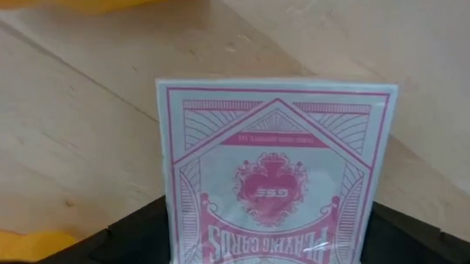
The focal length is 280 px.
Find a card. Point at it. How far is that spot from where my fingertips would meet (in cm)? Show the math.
Where the fingertips would meet: at (265, 207), depth ≈ 10.9 cm
Card: at (275, 142), depth ≈ 7.9 cm
Forward = object depth - fingertip depth = 7.9 - 10.9 = -3.0 cm
Right of the fingertips ≈ 0.0 cm
Down from the fingertips ≈ -2.3 cm
Distance = √(forward² + right² + down²) = √((-3.0)² + 0.0² + (-2.3)²) = 3.8 cm
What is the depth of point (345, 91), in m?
0.07
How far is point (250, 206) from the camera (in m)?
0.09
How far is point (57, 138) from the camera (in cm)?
9.9
